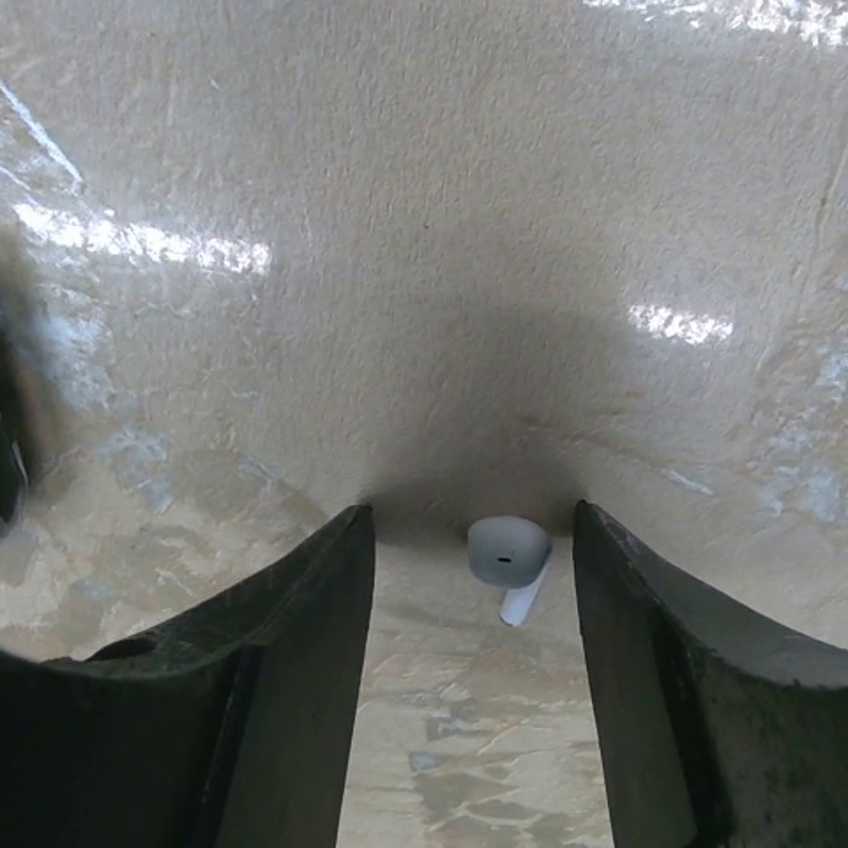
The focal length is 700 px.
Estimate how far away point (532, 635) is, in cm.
16.9
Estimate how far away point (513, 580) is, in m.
0.15
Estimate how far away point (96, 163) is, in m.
0.11
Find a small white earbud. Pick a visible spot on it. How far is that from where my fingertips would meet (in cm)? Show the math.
Where the fingertips would meet: at (472, 518), depth ≈ 14.9 cm
Small white earbud: at (504, 553), depth ≈ 14.9 cm
Forward = object depth - fingertip depth = 14.9 - 14.9 = 0.0 cm
Right of the fingertips ≈ 0.7 cm
Down from the fingertips ≈ 0.8 cm
Distance = sqrt(forward^2 + right^2 + down^2) = sqrt(0.0^2 + 0.7^2 + 0.8^2) = 1.1 cm
